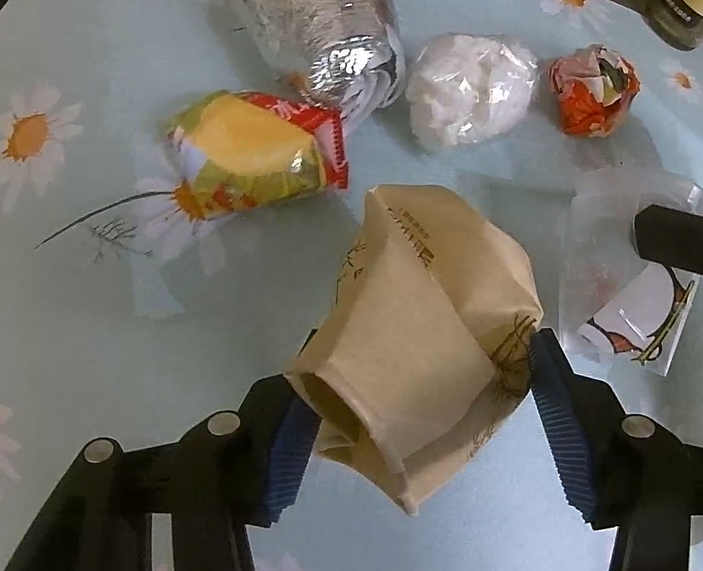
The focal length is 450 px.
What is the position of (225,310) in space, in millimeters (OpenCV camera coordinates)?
(-47, 10, 163)

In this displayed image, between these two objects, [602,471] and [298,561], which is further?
[298,561]

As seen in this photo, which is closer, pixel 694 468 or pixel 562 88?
pixel 694 468

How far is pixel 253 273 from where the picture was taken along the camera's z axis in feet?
0.55

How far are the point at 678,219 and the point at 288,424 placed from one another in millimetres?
126

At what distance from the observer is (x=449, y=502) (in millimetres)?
154

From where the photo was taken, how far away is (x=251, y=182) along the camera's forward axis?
157mm

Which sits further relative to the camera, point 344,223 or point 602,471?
point 344,223

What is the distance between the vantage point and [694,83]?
226 millimetres

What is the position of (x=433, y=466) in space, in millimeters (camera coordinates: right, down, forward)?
(16, 41, 92)

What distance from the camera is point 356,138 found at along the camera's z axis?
183mm

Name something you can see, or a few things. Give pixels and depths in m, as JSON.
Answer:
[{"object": "crushed tan paper cup", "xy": [419, 317], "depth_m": 0.093}, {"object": "crumpled orange wrapper", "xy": [592, 86], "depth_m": 0.162}, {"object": "worktop", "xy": [72, 296], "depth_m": 0.156}, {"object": "crinkled silver foil wrapper", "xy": [321, 18], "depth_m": 0.135}, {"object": "glossy yellow-and-red snack packet", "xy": [253, 151], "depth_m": 0.155}]

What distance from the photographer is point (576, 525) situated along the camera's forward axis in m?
0.15

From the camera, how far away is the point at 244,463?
0.08m

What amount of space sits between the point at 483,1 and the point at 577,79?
0.09 meters

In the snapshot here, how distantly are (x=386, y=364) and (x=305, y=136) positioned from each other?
107mm

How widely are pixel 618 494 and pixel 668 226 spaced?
0.09 m

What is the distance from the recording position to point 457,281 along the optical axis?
10.6 centimetres
